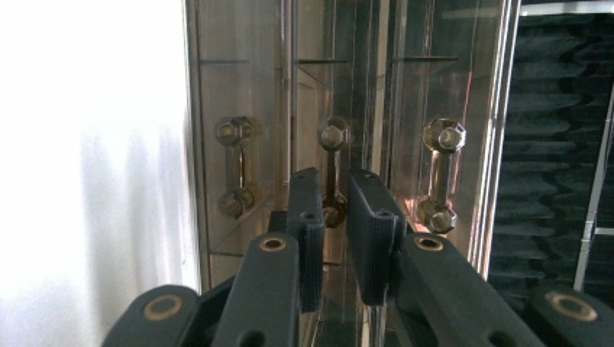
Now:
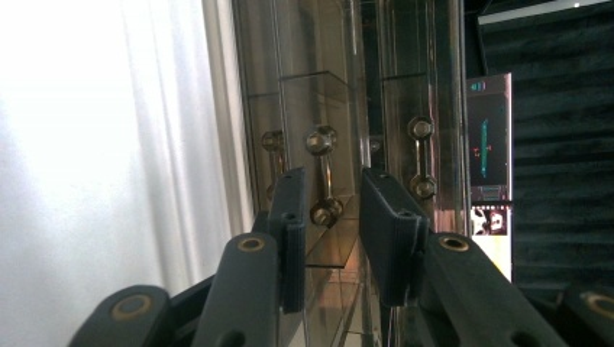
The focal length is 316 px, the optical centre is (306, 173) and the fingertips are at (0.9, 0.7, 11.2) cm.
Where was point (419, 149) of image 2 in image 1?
[436, 163]
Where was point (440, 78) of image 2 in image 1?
[477, 66]
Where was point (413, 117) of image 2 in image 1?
[437, 118]
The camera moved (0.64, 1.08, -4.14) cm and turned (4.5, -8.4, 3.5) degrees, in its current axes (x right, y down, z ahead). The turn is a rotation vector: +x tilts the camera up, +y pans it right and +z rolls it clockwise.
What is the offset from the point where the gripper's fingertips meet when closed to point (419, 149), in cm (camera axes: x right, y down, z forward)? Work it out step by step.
Same point in image 1: (436, 163)
Lens distortion: small
With the camera's turn undone = (436, 163) rotated by (-4.5, 8.4, -3.5) degrees = (494, 178)
Shift in x = 494 - 419 = 75 px
Pixels from centre = 494 - 306 = 188 px
Depth = (focal length * move right - pixels from centre * move ahead) / shift = (316 * 0.64 - 188 * (-4.14)) / 75 = (202.24 - (-778.32)) / 75 = 980.56 / 75 = 13.1 cm
Right of the camera = (x - centre x) * depth / focal length = (419 - 306) * 13.1 / 316 = 4.7 cm
Down from the camera = (y - centre y) * depth / focal length = (149 - 173) * 13.1 / 316 = -1.0 cm
Offset = (right, down, depth) - fingertips = (4.7, -1.0, 13.1) - (0.9, 0.7, 11.2) = (3.8, -1.7, 1.9) cm
Would closing now pinch that exact spot? no
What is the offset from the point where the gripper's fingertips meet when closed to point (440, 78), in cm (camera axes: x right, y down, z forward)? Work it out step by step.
Same point in image 1: (477, 66)
Lens distortion: small
With the camera's turn undone = (477, 66) rotated by (-4.5, 8.4, -3.5) degrees = (530, 72)
Shift in x = 530 - 440 = 90 px
Pixels from centre = 530 - 306 = 224 px
Depth = (focal length * move right - pixels from centre * move ahead) / shift = (316 * 0.64 - 224 * (-4.14)) / 90 = (202.24 - (-927.36)) / 90 = 1129.6 / 90 = 12.6 cm
Right of the camera = (x - centre x) * depth / focal length = (440 - 306) * 12.6 / 316 = 5.3 cm
Down from the camera = (y - centre y) * depth / focal length = (78 - 173) * 12.6 / 316 = -3.8 cm
Offset = (right, down, depth) - fingertips = (5.3, -3.8, 12.6) - (0.9, 0.7, 11.2) = (4.4, -4.5, 1.4) cm
Would closing now pinch that exact spot? no
